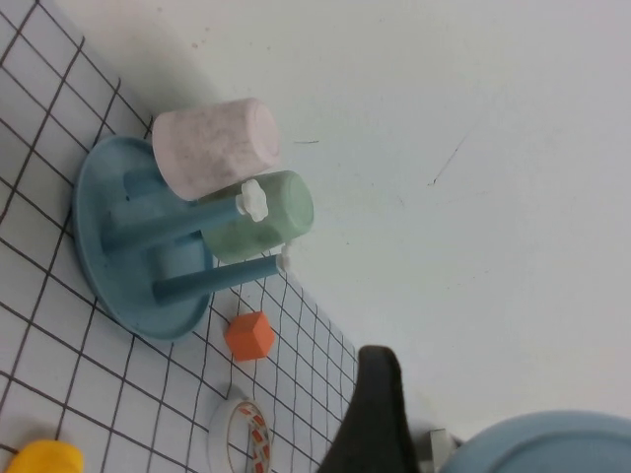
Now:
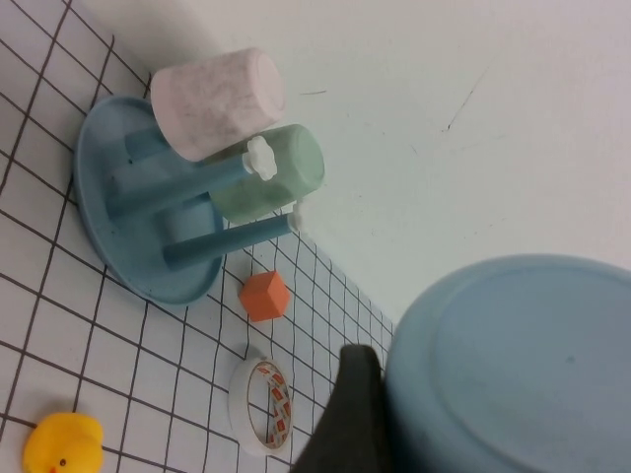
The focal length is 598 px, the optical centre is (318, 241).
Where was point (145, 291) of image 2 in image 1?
[132, 324]
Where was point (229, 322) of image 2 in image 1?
[213, 360]
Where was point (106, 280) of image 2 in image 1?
[96, 312]
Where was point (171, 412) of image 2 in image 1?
[150, 447]
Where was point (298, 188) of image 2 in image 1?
[287, 231]
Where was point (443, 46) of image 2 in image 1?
[431, 105]
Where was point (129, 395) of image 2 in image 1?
[111, 428]
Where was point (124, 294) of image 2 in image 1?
[112, 326]
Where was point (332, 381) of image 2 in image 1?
[313, 427]
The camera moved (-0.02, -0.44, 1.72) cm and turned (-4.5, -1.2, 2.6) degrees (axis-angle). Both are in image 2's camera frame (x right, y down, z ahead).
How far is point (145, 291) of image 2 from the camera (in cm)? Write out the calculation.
Same point in image 1: (132, 324)
Lens distortion: small
Without the rotation = (132, 324) rotated by (4.5, 1.2, -2.6) degrees = (150, 284)
Disparity in y = 284 - 291 = -7 px, too small to triangulate
Depth by eye ≈ 49.0 cm
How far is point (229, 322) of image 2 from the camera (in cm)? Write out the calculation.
Same point in image 1: (213, 360)
Lens distortion: small
Without the rotation = (213, 360) rotated by (4.5, 1.2, -2.6) degrees = (231, 316)
Disparity in y = 316 - 322 = -6 px, too small to triangulate
Depth by eye ≈ 60.0 cm
